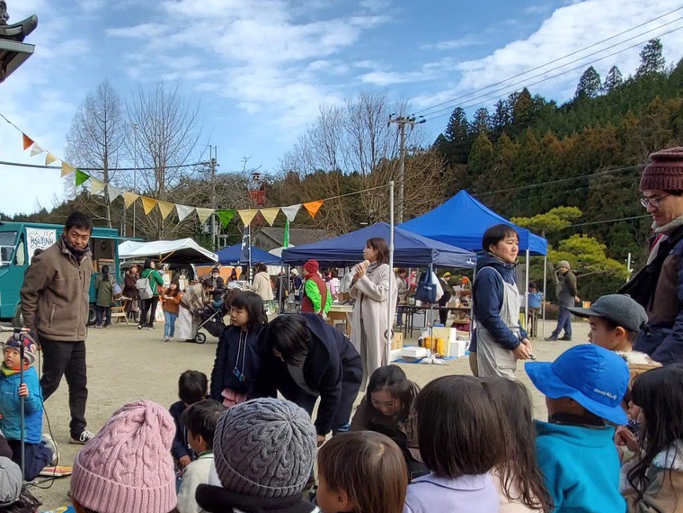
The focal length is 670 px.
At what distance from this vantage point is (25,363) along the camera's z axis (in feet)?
12.8

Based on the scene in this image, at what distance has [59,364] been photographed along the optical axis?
186 inches

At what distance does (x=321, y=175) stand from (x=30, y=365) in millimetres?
27597

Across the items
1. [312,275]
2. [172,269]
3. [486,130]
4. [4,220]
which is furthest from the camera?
[486,130]

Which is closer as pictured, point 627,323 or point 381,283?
point 627,323

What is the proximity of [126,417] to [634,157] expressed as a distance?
120 ft

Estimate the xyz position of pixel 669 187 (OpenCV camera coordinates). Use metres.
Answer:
(1.26, -0.25, 2.97)

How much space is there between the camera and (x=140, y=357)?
425 inches

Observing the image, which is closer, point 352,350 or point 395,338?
point 352,350

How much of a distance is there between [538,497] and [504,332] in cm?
246

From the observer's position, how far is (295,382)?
395 centimetres

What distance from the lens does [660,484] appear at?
2317mm

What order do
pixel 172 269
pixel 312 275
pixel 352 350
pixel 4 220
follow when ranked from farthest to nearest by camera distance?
1. pixel 172 269
2. pixel 4 220
3. pixel 312 275
4. pixel 352 350

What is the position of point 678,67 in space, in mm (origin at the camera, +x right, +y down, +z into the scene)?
(19420, -10945, 45456)

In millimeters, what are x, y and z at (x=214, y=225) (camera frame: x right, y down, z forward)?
(-6214, -1470, 32044)

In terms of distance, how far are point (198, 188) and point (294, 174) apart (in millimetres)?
5230

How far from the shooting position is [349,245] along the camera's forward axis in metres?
13.2

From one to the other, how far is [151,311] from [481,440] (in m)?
17.1

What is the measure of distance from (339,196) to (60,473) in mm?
25058

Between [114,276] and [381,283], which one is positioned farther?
[114,276]

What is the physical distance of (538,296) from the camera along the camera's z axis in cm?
2059

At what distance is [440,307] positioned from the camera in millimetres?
17332

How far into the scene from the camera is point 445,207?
44.2 feet
